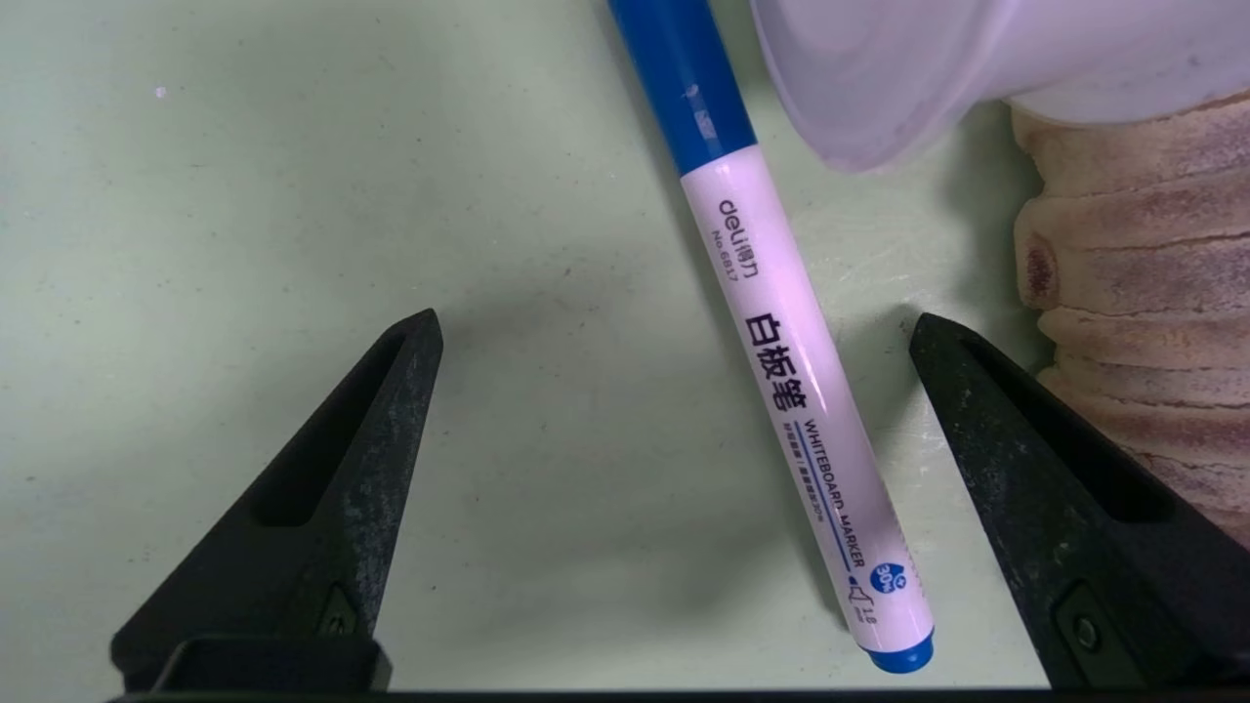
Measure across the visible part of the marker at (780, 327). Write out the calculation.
Physical span ≈ 1.5 cm
Endpoints: (742, 343), (821, 312)
Span in the image = sqrt((821 - 742)^2 + (343 - 312)^2) = 85 px
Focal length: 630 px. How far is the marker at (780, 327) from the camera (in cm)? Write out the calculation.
Depth = focal length * physical span / span in the image = 630 * 1.5 / 85 = 11.1 cm
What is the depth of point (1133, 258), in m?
0.097
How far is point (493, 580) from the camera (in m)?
0.139
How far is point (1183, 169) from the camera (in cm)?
8.9
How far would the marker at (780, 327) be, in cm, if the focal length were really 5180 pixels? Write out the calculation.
Depth = focal length * physical span / span in the image = 5180 * 1.5 / 85 = 91.4 cm
